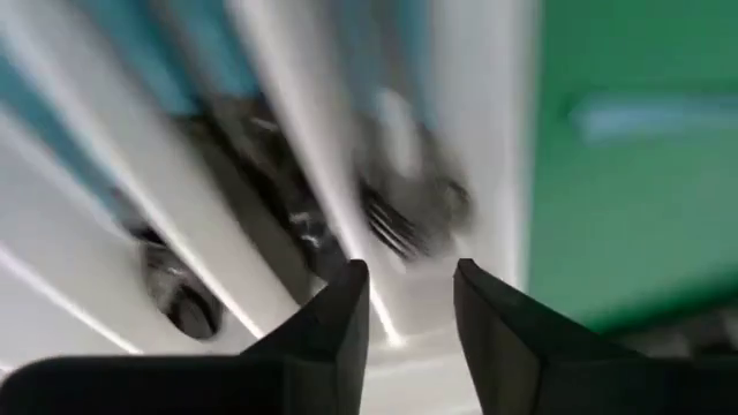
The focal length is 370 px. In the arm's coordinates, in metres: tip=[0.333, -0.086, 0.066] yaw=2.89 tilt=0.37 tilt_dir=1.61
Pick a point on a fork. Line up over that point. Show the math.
Fork: pixel (397, 219)
Spot straight below the gripper: (381, 162)
Gap right in the picture ≈ 0.007 m
Gap up in the picture ≈ -0.029 m
Picture right, in the arm's axes = (cos(yaw), sin(yaw)) = (cos(2.89), sin(2.89)) = (-0.969, 0.249)
Picture up, in the arm's axes = (-sin(yaw), cos(yaw)) = (-0.249, -0.969)
Move = gap right × picture right + gap up × picture up = 0.007 × (-0.969, 0.249) + (-0.029) × (-0.249, -0.969) = (0.000, 0.030) m
Goal = tip + move = (0.333, -0.086) + (0.000, 0.030) = (0.333, -0.056) m
Distance to move = √(0.000² + 0.030²) = 0.030 m
Lined up before the move (within 0.02 m)? 0.030 ≥ 0.02, so no
